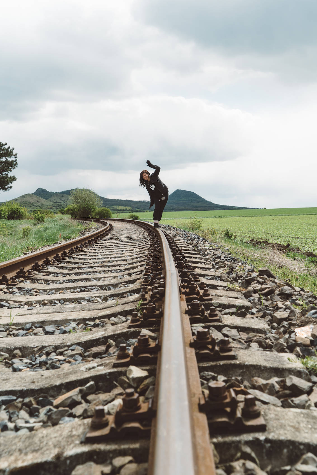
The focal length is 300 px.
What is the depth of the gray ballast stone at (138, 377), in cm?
151.5
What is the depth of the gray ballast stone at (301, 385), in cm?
148.9
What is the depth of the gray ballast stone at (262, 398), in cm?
139.6
